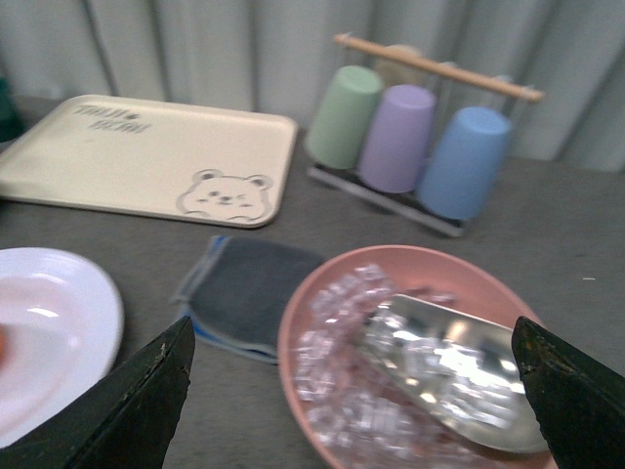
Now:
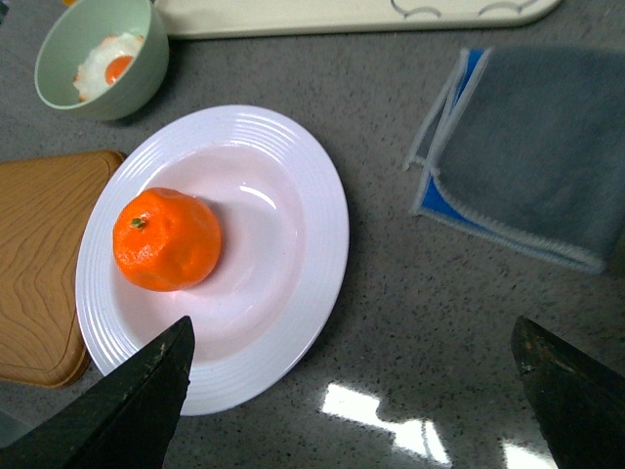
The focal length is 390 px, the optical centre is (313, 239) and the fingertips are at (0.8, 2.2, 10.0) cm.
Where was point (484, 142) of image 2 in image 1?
[223, 287]
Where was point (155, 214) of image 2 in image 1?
out of view
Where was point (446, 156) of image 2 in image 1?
[198, 295]
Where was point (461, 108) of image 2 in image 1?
[210, 267]
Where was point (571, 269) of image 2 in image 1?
[268, 363]
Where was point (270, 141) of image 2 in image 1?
[67, 274]
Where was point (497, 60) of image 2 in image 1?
[233, 242]
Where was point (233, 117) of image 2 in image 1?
[37, 256]
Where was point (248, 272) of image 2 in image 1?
[22, 378]
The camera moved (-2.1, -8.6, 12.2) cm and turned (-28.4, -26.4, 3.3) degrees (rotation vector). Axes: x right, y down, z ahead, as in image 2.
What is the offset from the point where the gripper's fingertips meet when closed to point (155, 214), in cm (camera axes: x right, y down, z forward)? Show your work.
Match in image 1: out of view, so can't triangulate
Estimated depth ≈ 25.4 cm
Right of the camera = (x - centre x) * depth / focal length = (155 - 313) * 25.4 / 390 = -10.3 cm
Down from the camera = (y - centre y) * depth / focal length = (214 - 239) * 25.4 / 390 = -1.6 cm
From the fingertips = (right, down, depth) - fingertips = (-10.3, -1.6, 25.4) - (0.8, 2.2, 10.0) = (-11.1, -3.8, 15.4) cm
Between the fingers? no
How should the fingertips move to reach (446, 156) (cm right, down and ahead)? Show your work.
Match in image 1: (198, 295)
Lens distortion: small
Corrected for the turn = (198, 295) rotated by (28.4, 26.4, -3.3) degrees = (382, 94)
Shift in x = 382 - 446 = -64 px
Pixels from centre = 382 - 313 = 69 px
Depth = (focal length * move right - pixels from centre * move ahead) / shift = (390 * (-2.1) - 69 * 12.2) / (-64) = (-819 - 841.8) / (-64) = -1660.8 / (-64) = 25.9 cm
Right of the camera = (x - centre x) * depth / focal length = (446 - 313) * 25.9 / 390 = 8.8 cm
Down from the camera = (y - centre y) * depth / focal length = (156 - 239) * 25.9 / 390 = -5.5 cm
From the fingertips = (right, down, depth) - fingertips = (8.8, -5.5, 25.9) - (0.8, 2.2, 10.0) = (8.0, -7.7, 15.9) cm
Between the fingers? no
